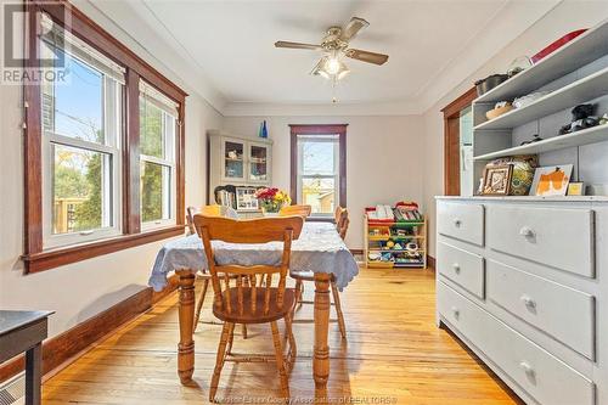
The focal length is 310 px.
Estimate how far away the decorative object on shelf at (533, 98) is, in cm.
183.8
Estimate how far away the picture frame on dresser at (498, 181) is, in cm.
206.2
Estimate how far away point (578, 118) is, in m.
1.632
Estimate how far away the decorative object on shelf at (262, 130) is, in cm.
497.7
